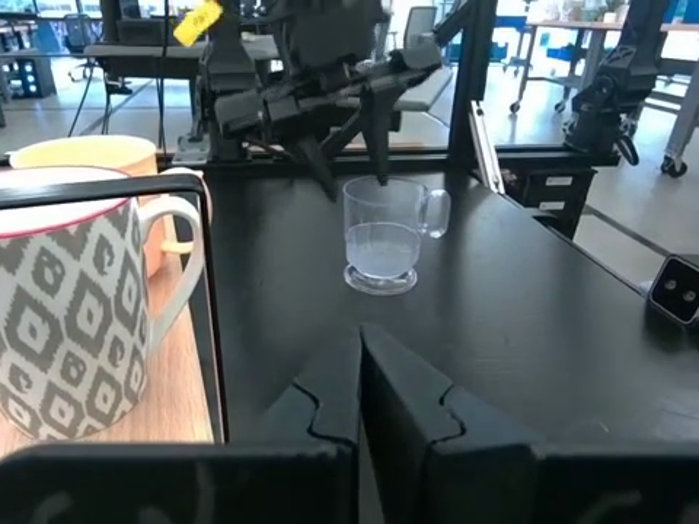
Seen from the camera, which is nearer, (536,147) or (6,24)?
(536,147)

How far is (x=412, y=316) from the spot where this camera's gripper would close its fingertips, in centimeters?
28.0

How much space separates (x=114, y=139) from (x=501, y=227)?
41.6cm

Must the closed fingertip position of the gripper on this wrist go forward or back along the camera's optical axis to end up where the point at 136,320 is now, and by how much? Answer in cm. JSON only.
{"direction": "forward", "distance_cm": 9.6}

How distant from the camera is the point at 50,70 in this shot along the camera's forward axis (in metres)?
4.69

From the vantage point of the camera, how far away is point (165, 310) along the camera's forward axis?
0.23 meters

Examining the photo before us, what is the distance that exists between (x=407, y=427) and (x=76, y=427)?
7.56 inches

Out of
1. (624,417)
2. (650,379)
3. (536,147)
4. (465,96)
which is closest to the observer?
(624,417)

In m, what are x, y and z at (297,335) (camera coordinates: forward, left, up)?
(0.353, 0.039, -0.055)

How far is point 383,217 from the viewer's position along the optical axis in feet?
1.26

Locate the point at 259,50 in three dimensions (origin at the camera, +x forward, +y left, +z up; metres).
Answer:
(0.637, 0.123, 0.289)

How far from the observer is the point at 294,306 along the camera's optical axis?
0.39 metres

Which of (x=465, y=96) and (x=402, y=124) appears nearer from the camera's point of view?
(x=465, y=96)

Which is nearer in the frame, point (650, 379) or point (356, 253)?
point (650, 379)

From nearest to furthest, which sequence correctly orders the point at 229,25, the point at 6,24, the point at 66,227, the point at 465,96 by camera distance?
1. the point at 66,227
2. the point at 229,25
3. the point at 465,96
4. the point at 6,24

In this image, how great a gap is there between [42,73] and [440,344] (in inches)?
227.48

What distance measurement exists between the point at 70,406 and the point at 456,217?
0.47m

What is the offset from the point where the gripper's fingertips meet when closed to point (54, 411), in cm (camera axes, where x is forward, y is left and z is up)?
(8.1, 12.8, -4.4)

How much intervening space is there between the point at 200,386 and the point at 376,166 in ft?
0.78

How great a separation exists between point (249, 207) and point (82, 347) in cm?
41.2

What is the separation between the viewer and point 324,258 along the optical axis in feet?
1.53

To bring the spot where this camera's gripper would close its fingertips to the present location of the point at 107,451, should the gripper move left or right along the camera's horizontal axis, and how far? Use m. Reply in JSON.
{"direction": "left", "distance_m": 0.020}

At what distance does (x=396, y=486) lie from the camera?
7.5 centimetres

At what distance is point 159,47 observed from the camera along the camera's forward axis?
3.398ft

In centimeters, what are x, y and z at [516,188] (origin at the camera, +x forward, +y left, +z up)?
(80.9, -27.7, 12.3)

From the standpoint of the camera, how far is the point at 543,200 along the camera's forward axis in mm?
826

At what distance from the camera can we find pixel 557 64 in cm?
450.9
